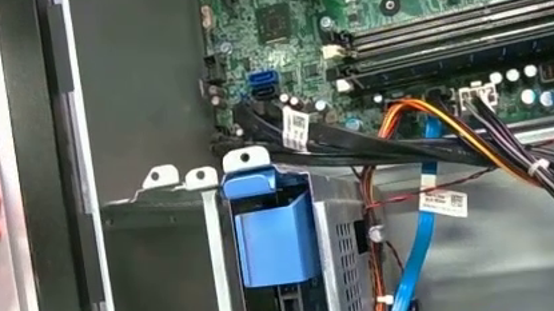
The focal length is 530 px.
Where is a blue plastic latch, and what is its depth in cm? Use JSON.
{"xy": [278, 244], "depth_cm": 18.2}
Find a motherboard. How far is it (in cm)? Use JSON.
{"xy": [349, 4], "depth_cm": 31.4}
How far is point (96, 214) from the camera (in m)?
0.19
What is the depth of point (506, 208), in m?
0.31
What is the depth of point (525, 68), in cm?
27.9
